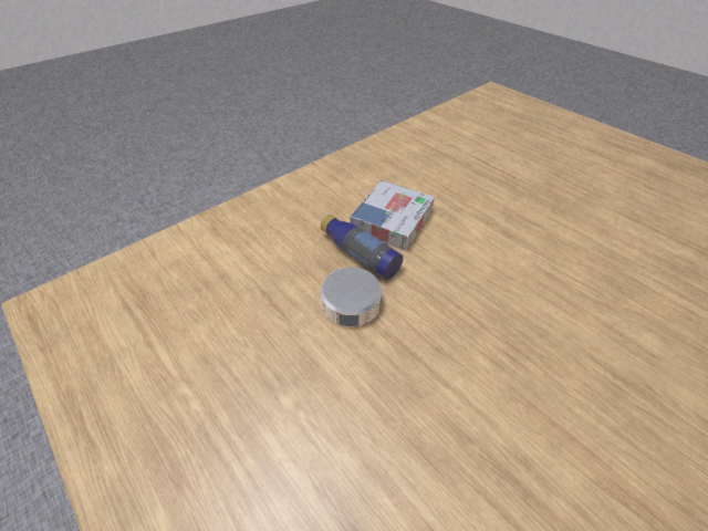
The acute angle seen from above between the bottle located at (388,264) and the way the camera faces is 47 degrees.
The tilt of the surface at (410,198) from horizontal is 0 degrees.
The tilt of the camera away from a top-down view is 43 degrees.
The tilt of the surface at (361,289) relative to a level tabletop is 0 degrees.
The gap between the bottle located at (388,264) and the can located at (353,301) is 0.6in.
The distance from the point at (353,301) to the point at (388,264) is 3.2in.
